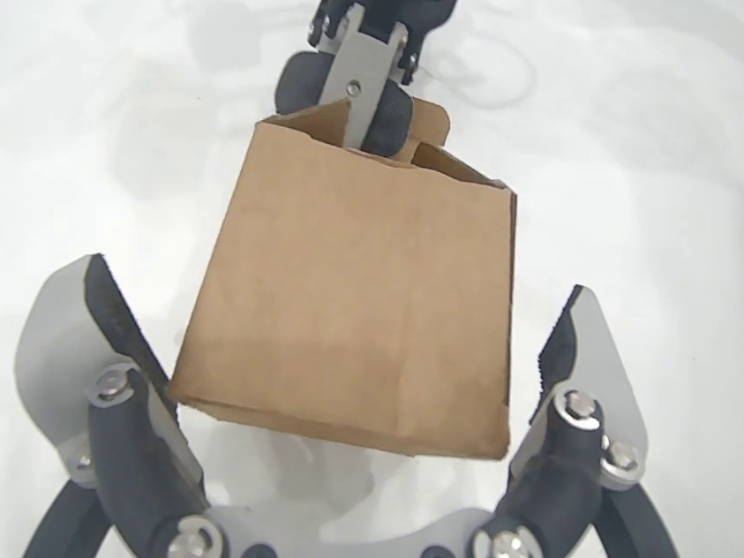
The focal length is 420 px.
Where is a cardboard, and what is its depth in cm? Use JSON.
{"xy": [353, 311], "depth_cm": 10.2}
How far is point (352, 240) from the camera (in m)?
0.110
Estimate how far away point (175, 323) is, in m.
0.173
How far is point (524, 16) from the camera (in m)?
0.299
